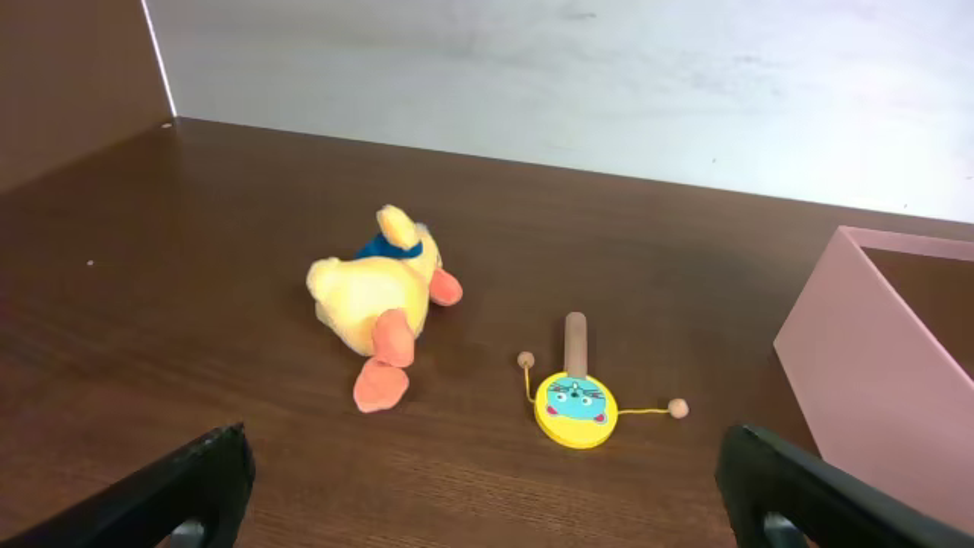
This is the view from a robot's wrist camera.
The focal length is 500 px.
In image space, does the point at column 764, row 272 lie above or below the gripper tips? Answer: above
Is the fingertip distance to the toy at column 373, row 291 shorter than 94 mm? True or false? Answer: false
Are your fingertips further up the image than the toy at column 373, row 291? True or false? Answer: false
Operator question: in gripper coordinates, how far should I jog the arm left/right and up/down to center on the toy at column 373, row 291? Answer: left by 71 mm, down by 71 mm
